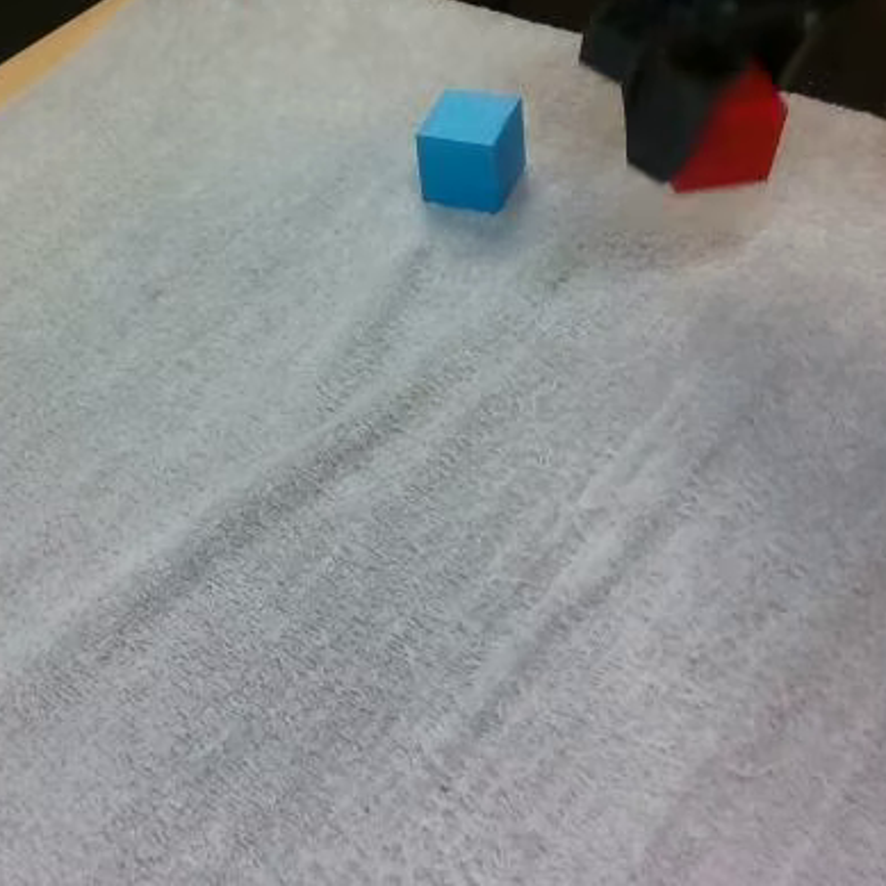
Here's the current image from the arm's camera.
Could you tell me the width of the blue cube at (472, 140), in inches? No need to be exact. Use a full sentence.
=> From the image, the width of the blue cube at (472, 140) is estimated at 2 in.
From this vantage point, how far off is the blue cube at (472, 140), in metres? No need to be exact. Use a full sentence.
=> In camera coordinates, the blue cube at (472, 140) has a depth of 0.61 m.
